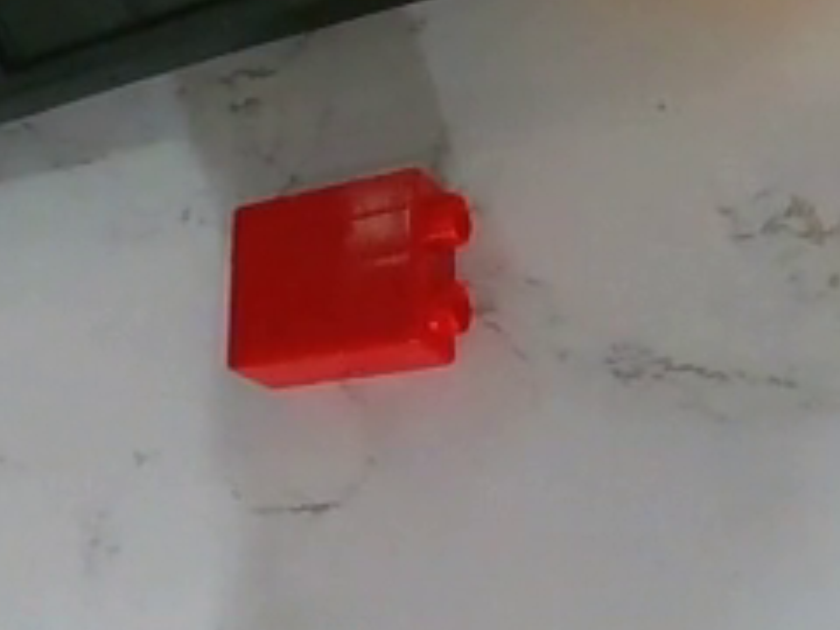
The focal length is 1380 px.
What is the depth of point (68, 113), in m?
0.308
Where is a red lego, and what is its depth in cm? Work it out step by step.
Pixel: (341, 274)
Opposite edges: (233, 295), (452, 264)
Size in pixels = sqrt((452 - 233)**2 + (295 - 264)**2) = 221 px
Physical size ~ 4.0 cm
Distance = focal length * physical size / size in pixels = 1380 * 4.0 / 221 = 25.0 cm
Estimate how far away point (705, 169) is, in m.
0.224
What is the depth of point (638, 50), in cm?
23.4
